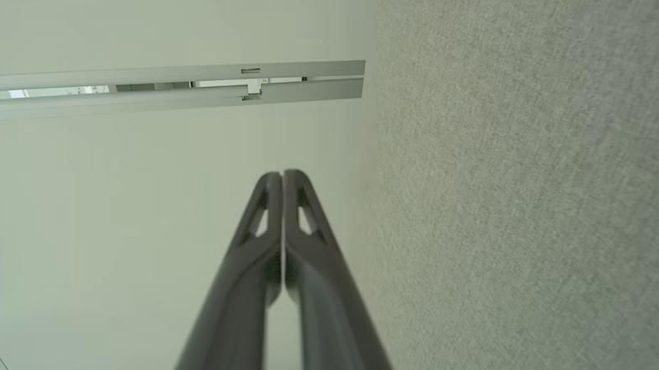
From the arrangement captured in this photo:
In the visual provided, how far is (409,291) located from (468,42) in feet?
0.645

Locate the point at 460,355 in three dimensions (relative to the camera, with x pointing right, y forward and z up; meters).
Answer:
(0.080, 0.275, -0.105)

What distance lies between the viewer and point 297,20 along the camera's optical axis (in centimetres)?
70.0

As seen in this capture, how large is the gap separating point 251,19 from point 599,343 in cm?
66.3

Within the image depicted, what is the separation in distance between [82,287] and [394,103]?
989 millimetres

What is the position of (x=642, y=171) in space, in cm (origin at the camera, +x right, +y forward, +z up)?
(10.4, 14.9, 0.5)

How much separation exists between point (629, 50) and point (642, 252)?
0.069 metres

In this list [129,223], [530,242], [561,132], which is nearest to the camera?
[561,132]

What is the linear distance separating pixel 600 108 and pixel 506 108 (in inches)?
1.97

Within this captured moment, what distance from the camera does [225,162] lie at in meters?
0.845

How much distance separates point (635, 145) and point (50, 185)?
0.945 meters

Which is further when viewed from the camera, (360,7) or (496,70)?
(360,7)

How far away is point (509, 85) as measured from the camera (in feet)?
0.672

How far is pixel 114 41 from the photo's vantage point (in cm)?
65.3

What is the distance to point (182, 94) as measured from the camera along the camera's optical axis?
0.736 meters

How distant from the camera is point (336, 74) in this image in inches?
30.77

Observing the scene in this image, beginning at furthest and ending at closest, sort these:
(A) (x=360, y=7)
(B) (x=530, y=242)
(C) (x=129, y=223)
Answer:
1. (C) (x=129, y=223)
2. (A) (x=360, y=7)
3. (B) (x=530, y=242)

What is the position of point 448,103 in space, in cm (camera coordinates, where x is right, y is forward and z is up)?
(7.3, 25.9, 5.0)

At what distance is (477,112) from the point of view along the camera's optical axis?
231mm

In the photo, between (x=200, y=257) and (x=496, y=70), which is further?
(x=200, y=257)

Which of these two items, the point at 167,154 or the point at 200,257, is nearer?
the point at 167,154

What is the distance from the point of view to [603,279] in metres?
0.170

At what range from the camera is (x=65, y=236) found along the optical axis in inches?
34.41
